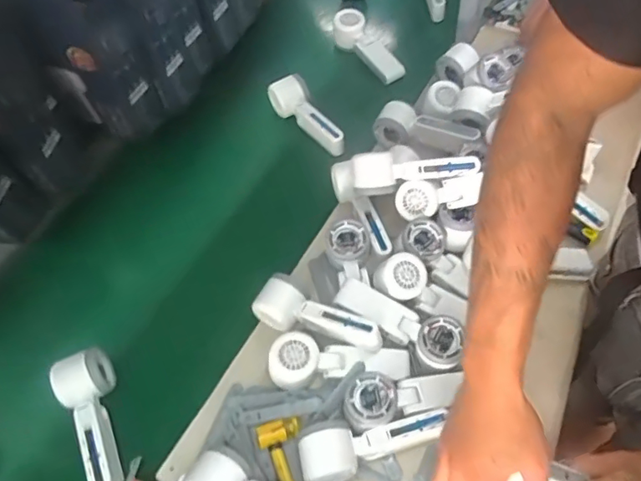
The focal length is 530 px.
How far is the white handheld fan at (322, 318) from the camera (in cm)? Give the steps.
Opposite edges: (260, 290), (378, 349)
Real size ≈ 16.1 cm
Apparent size = √((378 - 260)² + (349 - 290)²) = 132 px
Distance = focal length · real size / apparent size = 530 · 16.1 / 132 = 64.6 cm
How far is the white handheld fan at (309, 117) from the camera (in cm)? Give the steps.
Opposite edges: (276, 80), (336, 157)
Real size ≈ 15.6 cm
Apparent size = √((336 - 276)² + (157 - 80)²) = 98 px
Distance = focal length · real size / apparent size = 530 · 15.6 / 98 = 84.4 cm
